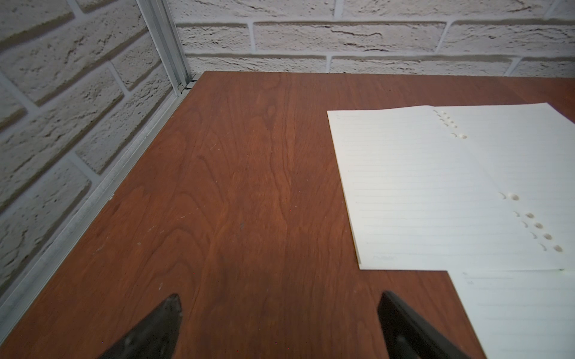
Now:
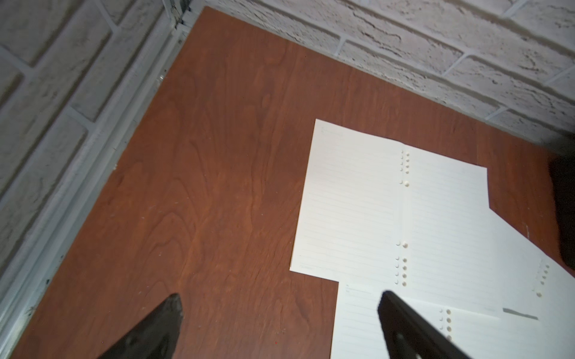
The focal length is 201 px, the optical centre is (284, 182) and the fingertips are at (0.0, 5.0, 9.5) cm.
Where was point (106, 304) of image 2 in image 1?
out of view
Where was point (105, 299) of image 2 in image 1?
out of view
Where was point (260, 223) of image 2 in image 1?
[295, 216]
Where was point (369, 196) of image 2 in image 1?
[424, 156]
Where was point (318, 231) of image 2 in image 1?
[378, 208]
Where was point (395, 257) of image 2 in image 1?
[513, 214]
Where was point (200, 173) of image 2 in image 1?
[210, 180]
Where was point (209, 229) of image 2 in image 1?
[228, 238]
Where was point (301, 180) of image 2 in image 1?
[332, 161]
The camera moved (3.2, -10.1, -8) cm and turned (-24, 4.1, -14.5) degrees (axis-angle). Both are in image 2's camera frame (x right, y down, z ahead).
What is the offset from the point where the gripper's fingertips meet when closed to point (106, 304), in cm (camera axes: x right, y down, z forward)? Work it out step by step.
In image 1: out of view, so can't triangulate
Depth by eye ≈ 22.4 cm
Right of the camera ≈ -19.8 cm
Down from the camera ≈ 12.7 cm
Offset = (right, down, depth) - fingertips = (-19.8, 12.7, 22.4) - (0.0, 5.0, 9.5) = (-19.8, 7.7, 12.9) cm
Between the fingers? no
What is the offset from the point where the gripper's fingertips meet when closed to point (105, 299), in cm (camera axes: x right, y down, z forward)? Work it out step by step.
In image 1: out of view, so can't triangulate
Depth by eye ≈ 22.5 cm
Right of the camera ≈ -20.0 cm
Down from the camera ≈ 12.4 cm
Offset = (right, down, depth) - fingertips = (-20.0, 12.4, 22.5) - (0.0, 5.0, 9.5) = (-20.0, 7.4, 13.0) cm
Between the fingers? no
